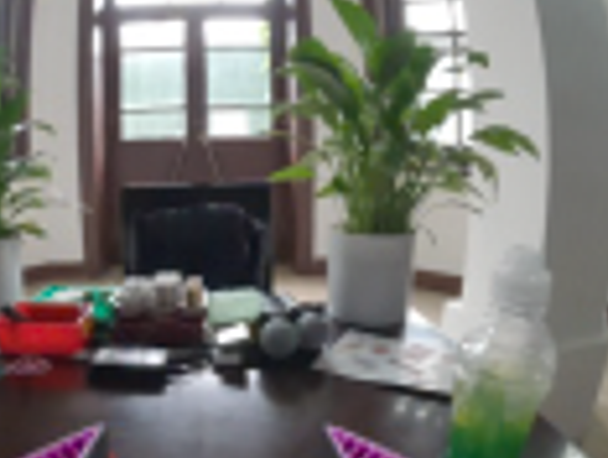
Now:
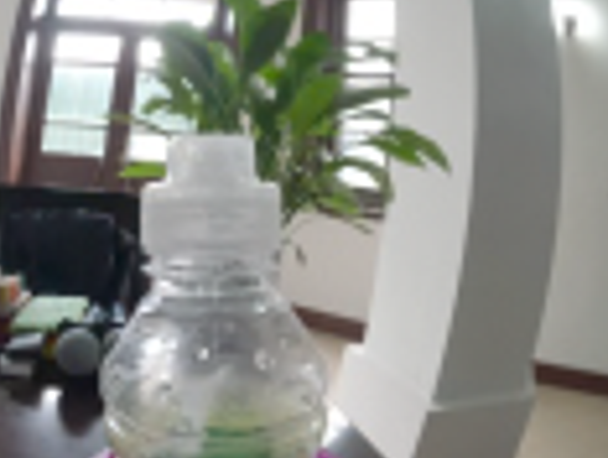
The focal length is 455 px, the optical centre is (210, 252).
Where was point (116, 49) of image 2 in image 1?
[181, 32]
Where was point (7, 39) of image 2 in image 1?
[73, 36]
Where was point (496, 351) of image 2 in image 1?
[578, 299]
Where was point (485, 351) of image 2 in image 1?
[569, 300]
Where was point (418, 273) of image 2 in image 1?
[508, 232]
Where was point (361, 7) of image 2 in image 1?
out of view
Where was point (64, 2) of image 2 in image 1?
out of view
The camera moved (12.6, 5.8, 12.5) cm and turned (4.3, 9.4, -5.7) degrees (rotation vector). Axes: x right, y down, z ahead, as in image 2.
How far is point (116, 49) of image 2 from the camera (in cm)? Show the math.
Match in image 1: (181, 32)
Lens distortion: too large to triangulate
Depth by eye ≈ 339.0 cm
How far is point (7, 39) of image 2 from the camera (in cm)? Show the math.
Match in image 1: (73, 36)
Lens distortion: too large to triangulate
Depth by eye ≈ 297.3 cm
